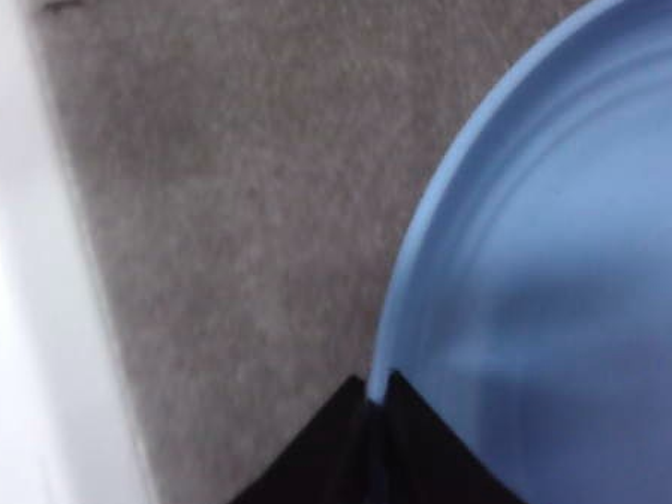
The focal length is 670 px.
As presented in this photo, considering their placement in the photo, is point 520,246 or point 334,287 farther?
point 334,287

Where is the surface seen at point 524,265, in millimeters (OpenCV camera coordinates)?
(37, 3, 129)

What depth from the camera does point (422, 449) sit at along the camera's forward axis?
0.303 feet

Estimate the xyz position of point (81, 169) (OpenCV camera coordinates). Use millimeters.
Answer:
(-54, -18, 147)

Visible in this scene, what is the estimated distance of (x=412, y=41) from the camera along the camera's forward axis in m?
0.154

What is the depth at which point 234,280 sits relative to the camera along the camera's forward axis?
0.148 m

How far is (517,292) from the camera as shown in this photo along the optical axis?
0.129 m

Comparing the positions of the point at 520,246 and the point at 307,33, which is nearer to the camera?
the point at 520,246

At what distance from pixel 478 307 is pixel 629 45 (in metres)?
0.056

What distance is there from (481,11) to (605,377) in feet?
0.286

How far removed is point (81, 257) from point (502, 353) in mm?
89

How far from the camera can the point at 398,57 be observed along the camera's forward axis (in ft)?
0.504

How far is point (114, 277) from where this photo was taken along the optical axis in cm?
14.6

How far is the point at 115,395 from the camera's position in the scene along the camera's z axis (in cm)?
14.5

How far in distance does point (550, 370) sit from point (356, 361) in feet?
0.137

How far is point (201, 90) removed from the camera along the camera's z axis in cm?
15.0

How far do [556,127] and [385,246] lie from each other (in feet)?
0.149

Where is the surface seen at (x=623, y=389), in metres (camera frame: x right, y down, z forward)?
(0.057, 0.028, 0.133)

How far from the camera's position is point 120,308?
0.146 m

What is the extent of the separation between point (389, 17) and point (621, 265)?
7.5cm
